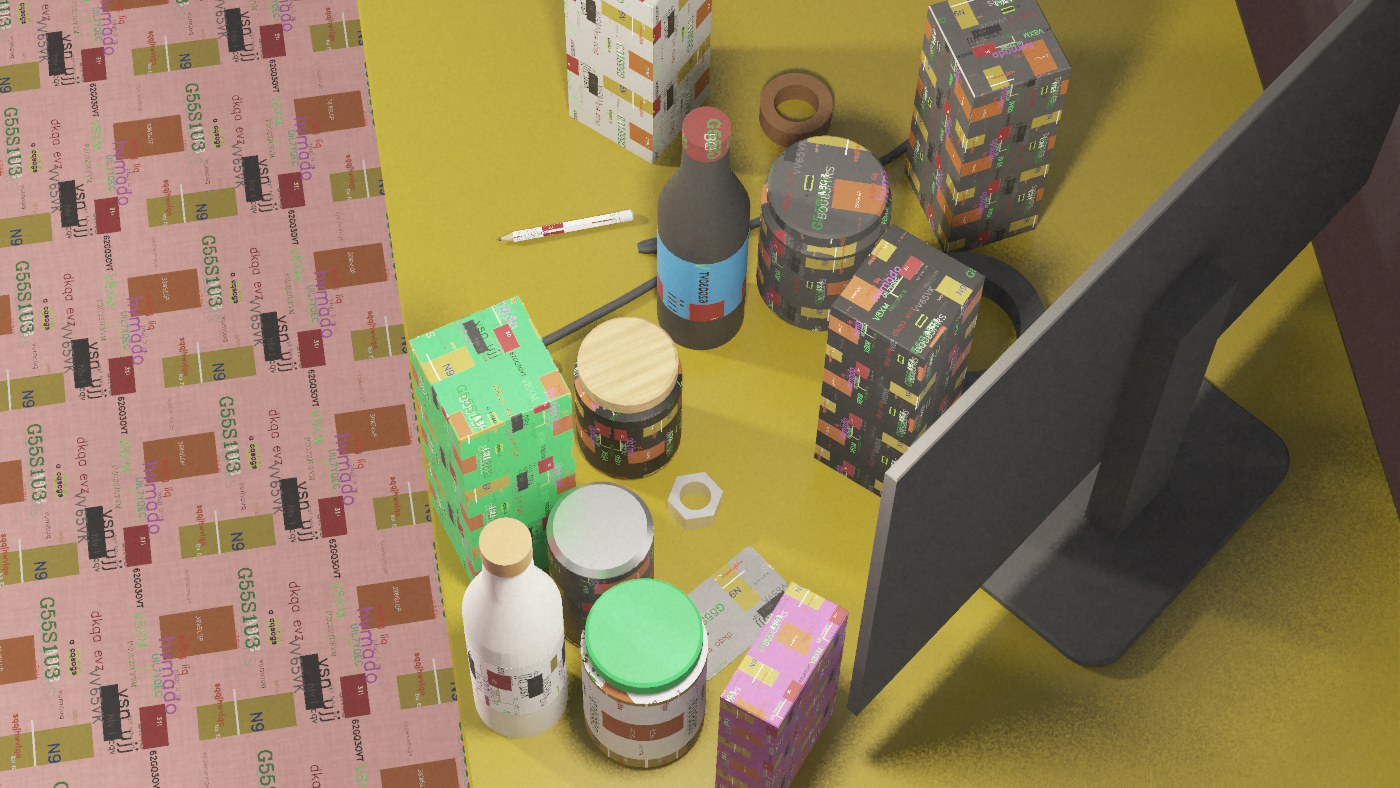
Depth of point (387, 194) from the viewer?
A) 3.4 m B) 9.4 m C) 5.6 m D) 2.0 m
-> D)
I'd like the distance from the camera to the pencil seen at (569, 226).
A) 2.0 m B) 3.1 m
-> A)
How far away does the jar seen at (818, 226) sit from the point where this was shot?
A) 4.1 m B) 1.9 m
-> B)
How far are the box seen at (894, 355) and the card seen at (736, 606) from each other?
A) 0.2 m B) 0.4 m
-> A)
ok so point (1171, 217) and the card seen at (736, 606), which one is further away from the camera in this shot
A) point (1171, 217) B) the card seen at (736, 606)
-> B)
